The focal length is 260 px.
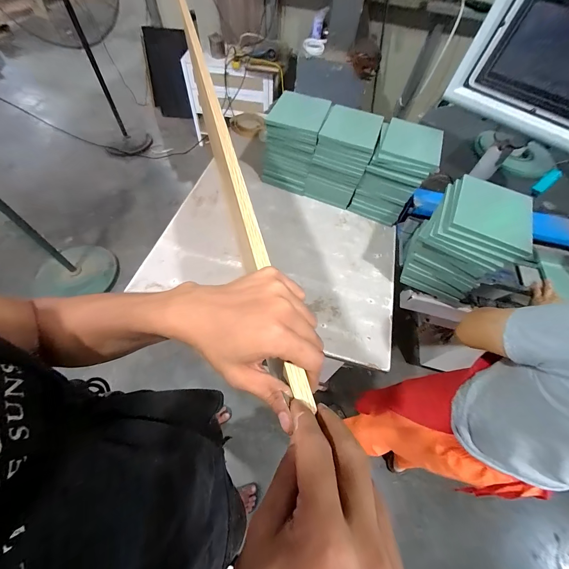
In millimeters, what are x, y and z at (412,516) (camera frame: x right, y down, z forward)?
(598, 1081, 1219)

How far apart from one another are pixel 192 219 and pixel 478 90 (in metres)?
0.878

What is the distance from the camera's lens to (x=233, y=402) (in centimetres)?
134.4

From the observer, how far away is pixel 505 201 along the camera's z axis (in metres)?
0.604

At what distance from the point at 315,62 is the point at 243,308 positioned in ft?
6.634

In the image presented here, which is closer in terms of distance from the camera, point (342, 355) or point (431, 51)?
point (342, 355)

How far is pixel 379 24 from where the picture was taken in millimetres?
1768

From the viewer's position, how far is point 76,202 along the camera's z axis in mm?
1966

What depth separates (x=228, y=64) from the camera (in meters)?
1.851

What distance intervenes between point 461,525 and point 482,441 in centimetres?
107.9

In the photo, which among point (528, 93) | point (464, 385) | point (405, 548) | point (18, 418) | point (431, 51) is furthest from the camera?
point (431, 51)

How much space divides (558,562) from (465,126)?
1846 mm

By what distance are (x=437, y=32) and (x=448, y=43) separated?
0.351 ft

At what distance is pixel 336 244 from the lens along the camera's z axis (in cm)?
80.0

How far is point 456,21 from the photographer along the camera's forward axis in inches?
65.50

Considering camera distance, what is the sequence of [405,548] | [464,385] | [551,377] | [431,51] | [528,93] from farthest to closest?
[431,51] > [405,548] > [528,93] > [464,385] > [551,377]

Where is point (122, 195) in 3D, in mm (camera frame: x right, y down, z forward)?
(-1259, -688, 2028)

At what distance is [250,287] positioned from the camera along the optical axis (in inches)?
9.16

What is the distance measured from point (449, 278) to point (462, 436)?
0.342 metres

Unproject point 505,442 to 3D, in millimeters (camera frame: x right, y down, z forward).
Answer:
(390, 279, 460)

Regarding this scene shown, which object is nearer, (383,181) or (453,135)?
(383,181)

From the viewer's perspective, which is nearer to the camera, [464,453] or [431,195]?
[464,453]

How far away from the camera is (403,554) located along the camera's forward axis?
110.7 cm
